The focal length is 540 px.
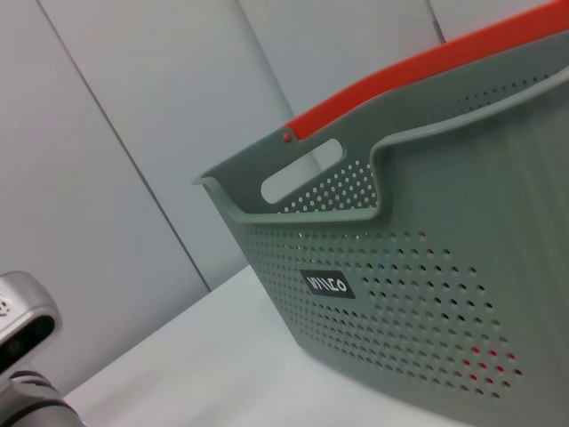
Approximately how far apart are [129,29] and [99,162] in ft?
0.659

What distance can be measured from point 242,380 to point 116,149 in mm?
425

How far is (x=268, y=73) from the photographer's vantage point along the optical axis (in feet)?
2.957

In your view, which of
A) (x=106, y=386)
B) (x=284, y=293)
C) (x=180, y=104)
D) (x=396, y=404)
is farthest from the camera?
(x=180, y=104)

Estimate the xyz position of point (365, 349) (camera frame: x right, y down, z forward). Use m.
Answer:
(0.054, 0.096, 0.386)

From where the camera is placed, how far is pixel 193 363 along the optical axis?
63.0 cm

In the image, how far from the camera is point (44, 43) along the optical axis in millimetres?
750

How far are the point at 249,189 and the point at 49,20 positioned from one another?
43.8 cm

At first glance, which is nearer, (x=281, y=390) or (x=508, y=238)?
(x=508, y=238)

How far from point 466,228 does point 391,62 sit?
0.416 metres

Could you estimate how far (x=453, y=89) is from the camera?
0.525 meters

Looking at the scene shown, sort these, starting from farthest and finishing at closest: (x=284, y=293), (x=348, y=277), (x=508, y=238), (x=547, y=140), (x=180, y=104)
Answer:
(x=180, y=104), (x=284, y=293), (x=348, y=277), (x=508, y=238), (x=547, y=140)

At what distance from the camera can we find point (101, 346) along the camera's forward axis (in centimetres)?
79.9

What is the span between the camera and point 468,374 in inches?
12.19

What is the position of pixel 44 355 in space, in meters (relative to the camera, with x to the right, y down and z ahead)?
(-0.344, 0.197, 0.763)

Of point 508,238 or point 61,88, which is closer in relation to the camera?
point 508,238

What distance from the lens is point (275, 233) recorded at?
0.401m

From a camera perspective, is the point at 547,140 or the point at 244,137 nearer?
the point at 547,140

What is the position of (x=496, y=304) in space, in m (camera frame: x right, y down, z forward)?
(0.100, 0.044, 0.264)

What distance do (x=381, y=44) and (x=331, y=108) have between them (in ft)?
0.354

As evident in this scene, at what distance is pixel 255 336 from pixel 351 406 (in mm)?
214

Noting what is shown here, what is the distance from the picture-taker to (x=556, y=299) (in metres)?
0.240

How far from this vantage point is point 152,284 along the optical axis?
83.5cm
